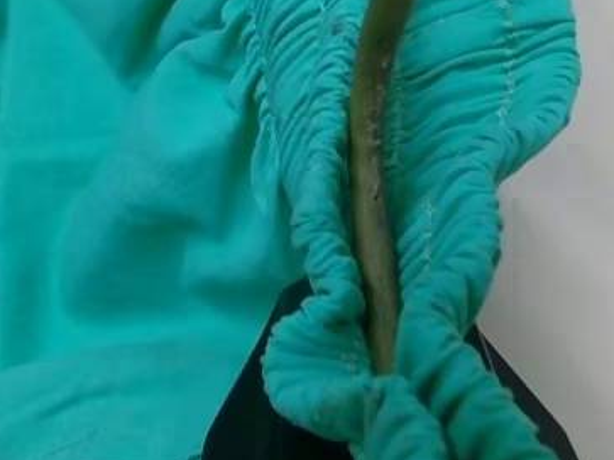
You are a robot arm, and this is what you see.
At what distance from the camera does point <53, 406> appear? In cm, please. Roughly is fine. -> 11 cm
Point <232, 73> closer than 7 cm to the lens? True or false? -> false
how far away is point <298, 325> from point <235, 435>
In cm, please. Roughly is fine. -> 1 cm
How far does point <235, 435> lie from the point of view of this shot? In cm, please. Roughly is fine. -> 6 cm
